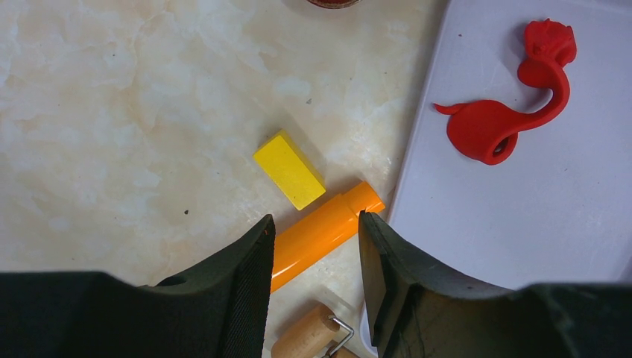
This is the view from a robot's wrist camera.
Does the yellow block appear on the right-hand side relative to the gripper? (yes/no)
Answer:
No.
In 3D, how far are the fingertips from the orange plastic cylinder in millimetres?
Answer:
Roughly 77 millimeters.
